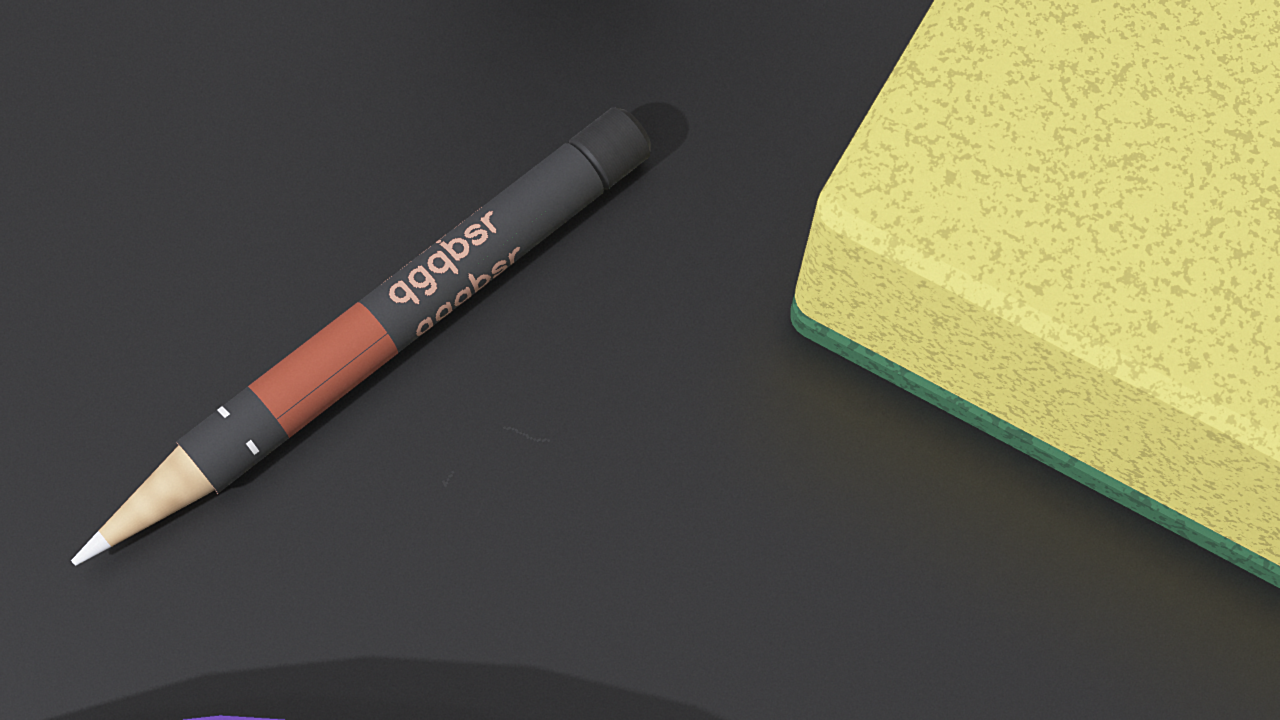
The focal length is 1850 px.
- the pen near (382, 324) depth: 24.3 cm.
- pixel (376, 35) camera depth: 26.7 cm.
- pixel (858, 348) camera distance: 24.6 cm.
- point-to-point distance pixel (983, 102)–pixel (376, 35): 9.3 cm.
- the pen near (382, 324) ↔ pixel (917, 332) distance: 7.0 cm.
